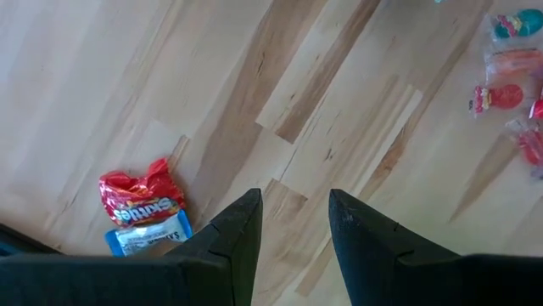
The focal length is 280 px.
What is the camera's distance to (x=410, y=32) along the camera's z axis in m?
0.268

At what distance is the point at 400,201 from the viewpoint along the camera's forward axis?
0.293 m

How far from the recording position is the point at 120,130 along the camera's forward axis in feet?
0.887

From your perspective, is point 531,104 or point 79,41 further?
point 531,104

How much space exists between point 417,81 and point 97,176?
0.337 meters

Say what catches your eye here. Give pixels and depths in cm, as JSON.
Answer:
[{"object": "red packet", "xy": [140, 197], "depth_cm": 25.6}, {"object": "blue-and-white wrapper", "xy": [146, 240], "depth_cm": 26.7}]

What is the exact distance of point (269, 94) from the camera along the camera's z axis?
271 mm

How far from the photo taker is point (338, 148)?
28.2 cm

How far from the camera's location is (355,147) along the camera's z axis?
282 millimetres

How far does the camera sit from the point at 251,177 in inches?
11.14

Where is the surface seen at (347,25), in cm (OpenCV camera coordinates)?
(7.2, -12.6, 26.5)

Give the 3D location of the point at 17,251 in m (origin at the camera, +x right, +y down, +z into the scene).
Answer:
(-0.252, 0.094, 0.269)

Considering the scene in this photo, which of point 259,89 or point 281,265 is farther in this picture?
point 281,265

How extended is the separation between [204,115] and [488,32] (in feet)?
0.963

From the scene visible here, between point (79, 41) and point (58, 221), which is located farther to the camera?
point (58, 221)

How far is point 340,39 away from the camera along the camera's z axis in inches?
10.49

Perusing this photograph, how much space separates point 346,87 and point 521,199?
0.232m

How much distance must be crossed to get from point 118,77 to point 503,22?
0.381 metres
